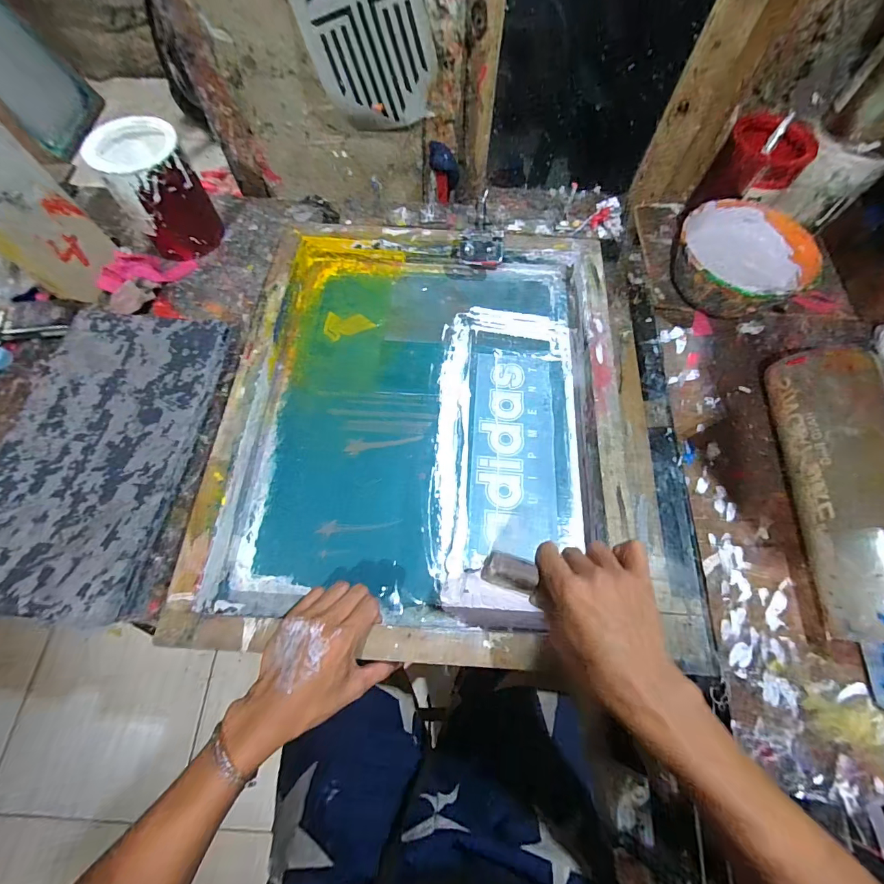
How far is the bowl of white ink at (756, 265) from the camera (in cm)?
57.5
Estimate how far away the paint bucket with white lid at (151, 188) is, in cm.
58.8
